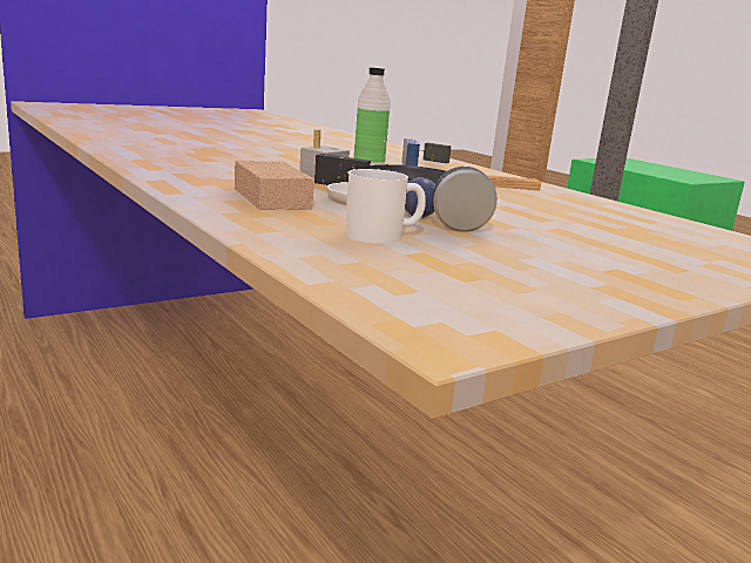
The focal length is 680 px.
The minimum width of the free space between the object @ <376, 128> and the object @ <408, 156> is 48 mm.
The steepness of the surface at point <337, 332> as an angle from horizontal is 90 degrees.
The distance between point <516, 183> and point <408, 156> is 240 mm.
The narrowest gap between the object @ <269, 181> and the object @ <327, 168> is 85 mm.
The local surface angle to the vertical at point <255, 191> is 0 degrees.
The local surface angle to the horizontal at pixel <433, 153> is 90 degrees.
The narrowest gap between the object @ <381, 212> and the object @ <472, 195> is 45 mm.
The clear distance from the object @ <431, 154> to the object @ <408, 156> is 69 mm.
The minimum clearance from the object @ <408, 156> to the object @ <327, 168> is 270 mm.
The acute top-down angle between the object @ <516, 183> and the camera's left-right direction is 1 degree.
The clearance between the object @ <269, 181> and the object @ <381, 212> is 114 mm.
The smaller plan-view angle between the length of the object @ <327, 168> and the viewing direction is 72 degrees.
